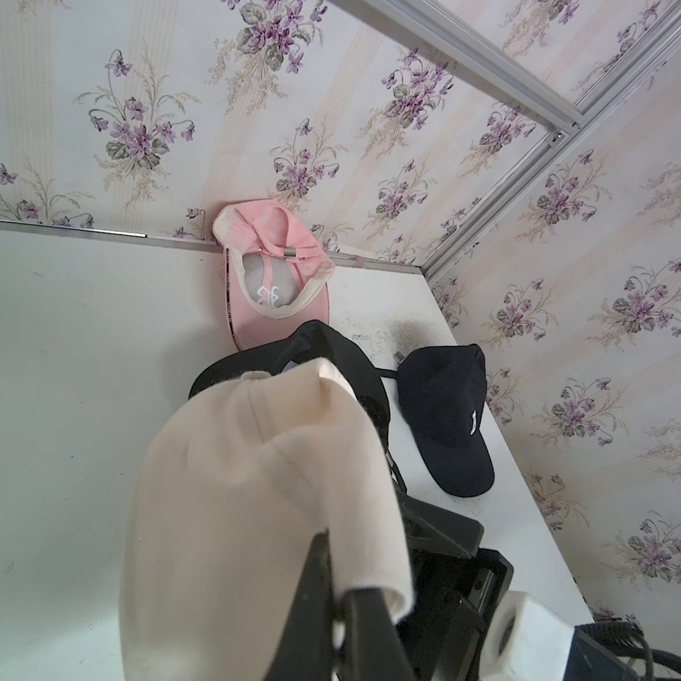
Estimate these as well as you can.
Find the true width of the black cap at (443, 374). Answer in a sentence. In reality, the black cap at (443, 374) is 4.7 inches wide.
